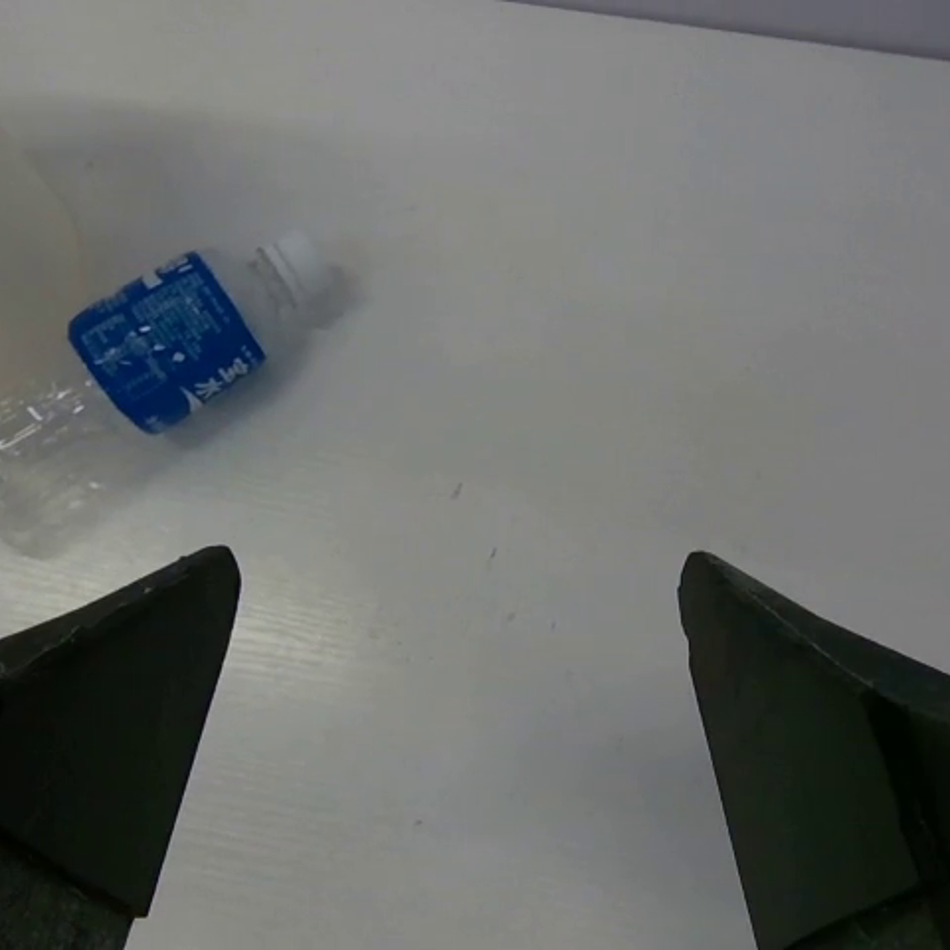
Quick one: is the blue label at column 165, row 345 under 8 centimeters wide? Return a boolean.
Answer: true
